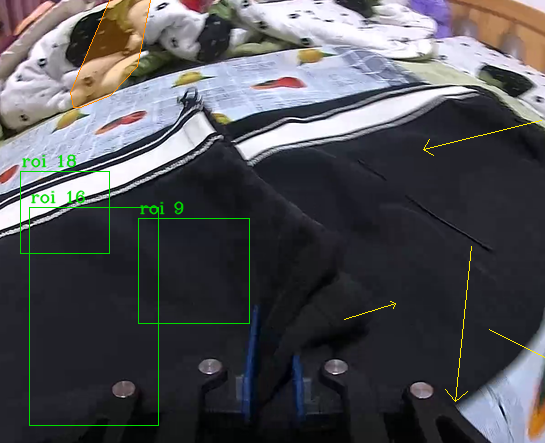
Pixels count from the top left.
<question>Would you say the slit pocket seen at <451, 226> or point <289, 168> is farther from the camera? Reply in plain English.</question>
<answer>That's point <289, 168>.</answer>
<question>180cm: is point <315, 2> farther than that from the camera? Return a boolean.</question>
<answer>false</answer>
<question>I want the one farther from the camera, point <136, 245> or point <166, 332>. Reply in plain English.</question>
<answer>Point <136, 245>.</answer>
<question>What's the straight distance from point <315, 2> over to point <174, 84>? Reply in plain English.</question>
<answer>Straight line: 78.3cm.</answer>
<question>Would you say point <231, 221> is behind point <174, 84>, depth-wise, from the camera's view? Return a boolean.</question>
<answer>false</answer>
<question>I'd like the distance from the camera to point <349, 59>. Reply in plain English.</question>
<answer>It's 48.2cm away.</answer>
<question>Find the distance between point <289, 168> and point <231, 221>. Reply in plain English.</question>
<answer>I'd say 7.0cm.</answer>
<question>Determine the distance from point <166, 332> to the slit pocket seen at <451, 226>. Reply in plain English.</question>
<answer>I get 18.9cm.</answer>
